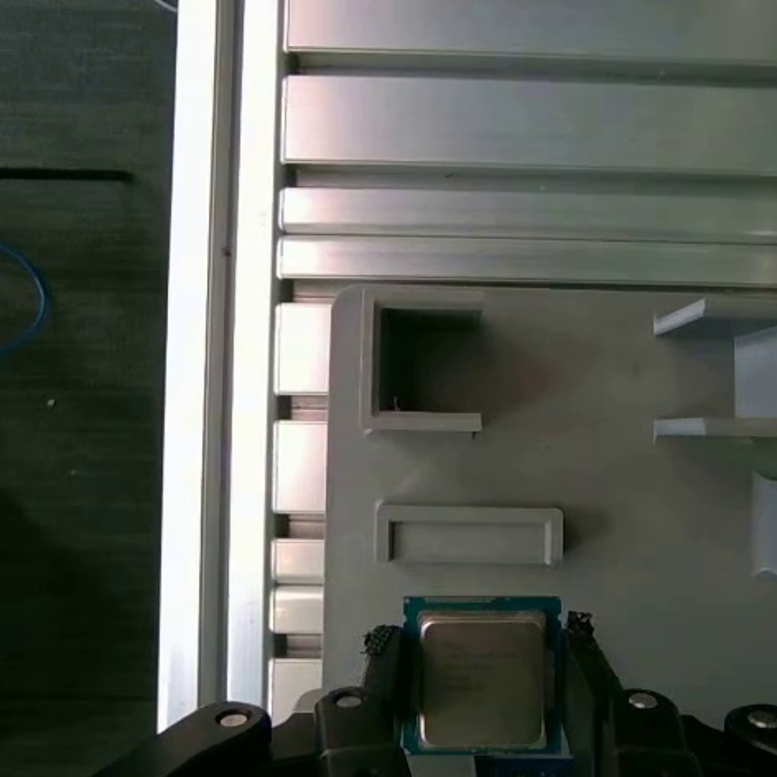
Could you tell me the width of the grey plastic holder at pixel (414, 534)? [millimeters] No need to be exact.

roughly 18 millimetres

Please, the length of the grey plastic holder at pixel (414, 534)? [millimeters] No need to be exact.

Maybe 58 millimetres.

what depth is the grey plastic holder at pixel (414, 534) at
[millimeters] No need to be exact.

Looks like 205 millimetres.

